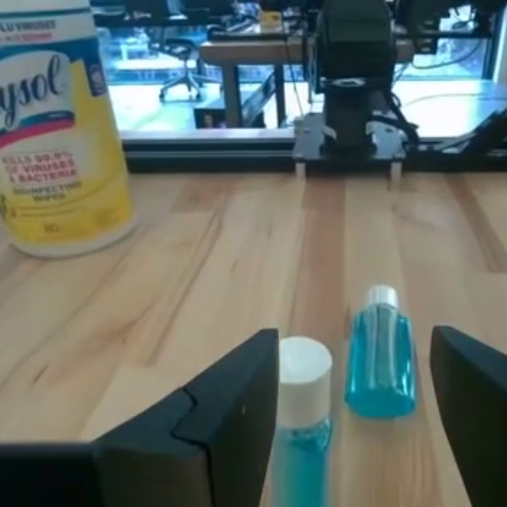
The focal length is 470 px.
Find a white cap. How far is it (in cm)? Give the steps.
Pixel: (304, 402)
Opposite edges: (303, 427), (305, 337)
Span in pixels = √((305 − 303)² + (427 − 337)²) = 90 px
Physical span ≈ 2.8 cm
Distance from the camera = focal length × physical span / span in pixels = 470 × 2.8 / 90 = 14.6 cm
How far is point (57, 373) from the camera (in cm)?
27.1
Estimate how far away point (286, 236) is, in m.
0.410
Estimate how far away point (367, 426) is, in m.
0.234
